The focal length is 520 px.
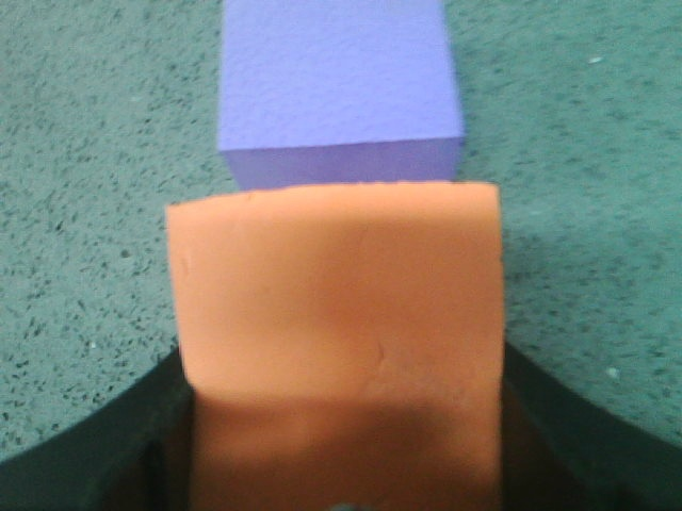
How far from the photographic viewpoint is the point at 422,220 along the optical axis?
0.084m

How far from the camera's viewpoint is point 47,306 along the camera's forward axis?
178 mm

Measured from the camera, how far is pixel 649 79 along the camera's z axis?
7.87 inches

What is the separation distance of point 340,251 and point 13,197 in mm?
167

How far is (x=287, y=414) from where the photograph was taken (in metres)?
0.085

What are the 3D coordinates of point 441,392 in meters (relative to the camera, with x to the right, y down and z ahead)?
(0.016, 0.026, 0.085)

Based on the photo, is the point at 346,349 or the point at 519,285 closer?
the point at 346,349

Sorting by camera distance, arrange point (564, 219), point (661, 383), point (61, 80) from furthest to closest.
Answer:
point (61, 80), point (564, 219), point (661, 383)

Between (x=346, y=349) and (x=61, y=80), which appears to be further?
(x=61, y=80)

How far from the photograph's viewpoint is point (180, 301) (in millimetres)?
85

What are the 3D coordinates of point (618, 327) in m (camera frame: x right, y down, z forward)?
(0.086, 0.030, 0.163)

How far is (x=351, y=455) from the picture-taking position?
0.278 feet

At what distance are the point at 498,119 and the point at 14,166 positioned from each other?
185 mm

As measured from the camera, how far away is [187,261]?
0.277 feet

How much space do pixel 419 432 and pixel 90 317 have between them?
0.433 ft

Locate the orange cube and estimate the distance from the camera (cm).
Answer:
[339, 320], 8.4 cm

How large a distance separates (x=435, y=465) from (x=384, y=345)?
2.2 cm

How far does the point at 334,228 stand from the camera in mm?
84
